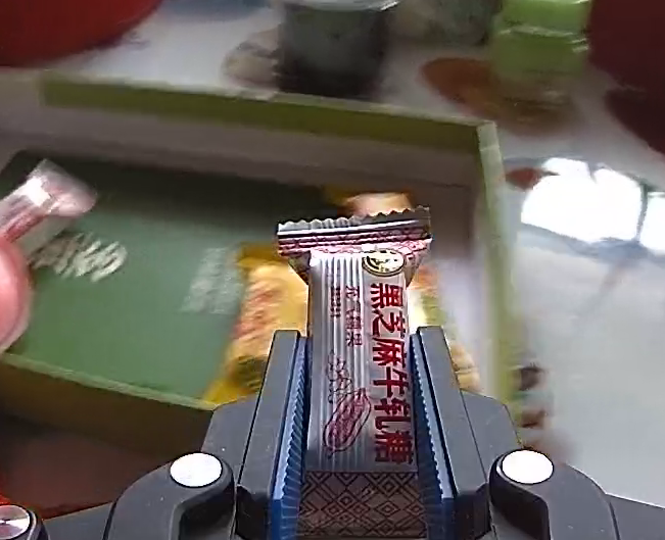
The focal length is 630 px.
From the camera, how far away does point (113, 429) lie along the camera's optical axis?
17.3cm

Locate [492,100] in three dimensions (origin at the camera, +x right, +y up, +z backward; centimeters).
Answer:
(9.1, 9.5, -33.9)

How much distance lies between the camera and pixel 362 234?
0.138 meters

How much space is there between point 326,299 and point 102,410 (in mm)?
83

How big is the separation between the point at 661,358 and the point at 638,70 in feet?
0.758

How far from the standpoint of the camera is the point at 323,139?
10.44 inches

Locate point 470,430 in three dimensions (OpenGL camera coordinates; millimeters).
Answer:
(20, -25, -92)

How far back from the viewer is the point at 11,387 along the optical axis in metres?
0.168

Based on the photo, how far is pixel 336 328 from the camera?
0.121 metres

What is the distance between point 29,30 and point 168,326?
0.229m

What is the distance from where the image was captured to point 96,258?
0.770 feet

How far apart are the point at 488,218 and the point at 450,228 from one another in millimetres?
36

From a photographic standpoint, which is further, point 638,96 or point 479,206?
point 638,96

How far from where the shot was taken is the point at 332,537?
0.339 feet

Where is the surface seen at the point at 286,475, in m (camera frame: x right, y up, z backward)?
(-0.007, -0.029, -0.087)

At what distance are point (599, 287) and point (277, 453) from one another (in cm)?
19.1

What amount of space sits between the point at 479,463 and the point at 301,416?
1.38 inches

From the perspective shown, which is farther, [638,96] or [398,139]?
[638,96]

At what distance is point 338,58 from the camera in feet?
1.073

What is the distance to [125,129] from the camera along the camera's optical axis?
27.5 centimetres

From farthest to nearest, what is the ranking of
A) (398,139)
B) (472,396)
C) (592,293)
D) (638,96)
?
(638,96), (398,139), (592,293), (472,396)

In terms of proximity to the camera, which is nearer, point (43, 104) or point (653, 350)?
point (653, 350)

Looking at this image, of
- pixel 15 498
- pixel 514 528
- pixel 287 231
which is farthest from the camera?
pixel 15 498
